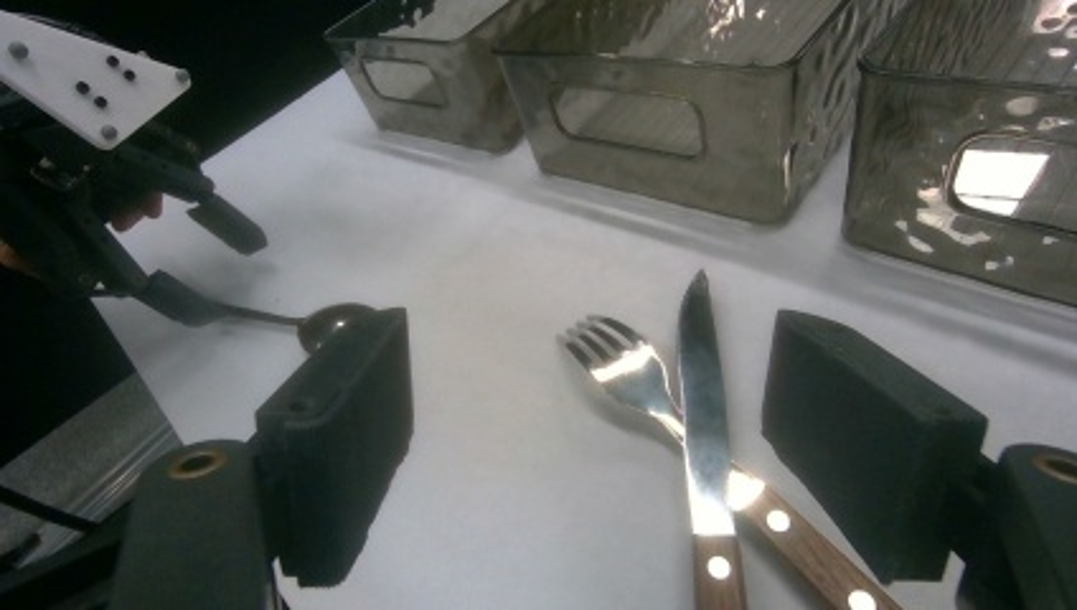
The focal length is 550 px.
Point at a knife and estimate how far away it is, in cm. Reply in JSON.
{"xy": [707, 463], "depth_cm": 17.5}
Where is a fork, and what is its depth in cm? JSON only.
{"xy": [610, 349], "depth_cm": 21.4}
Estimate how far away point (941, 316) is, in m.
0.20
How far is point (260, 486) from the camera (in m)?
0.06
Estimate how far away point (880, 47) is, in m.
0.18
